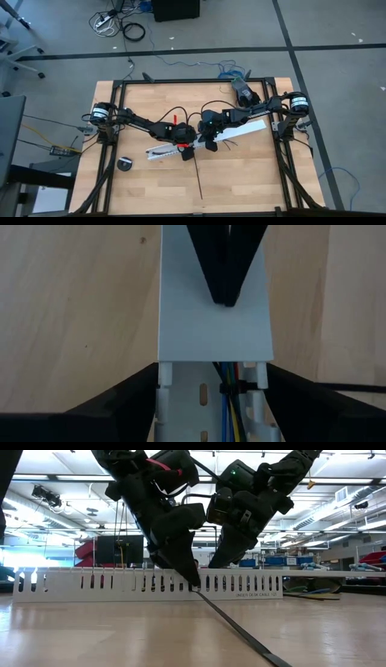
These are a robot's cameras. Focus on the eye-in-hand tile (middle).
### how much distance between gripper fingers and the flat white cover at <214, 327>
3.6 cm

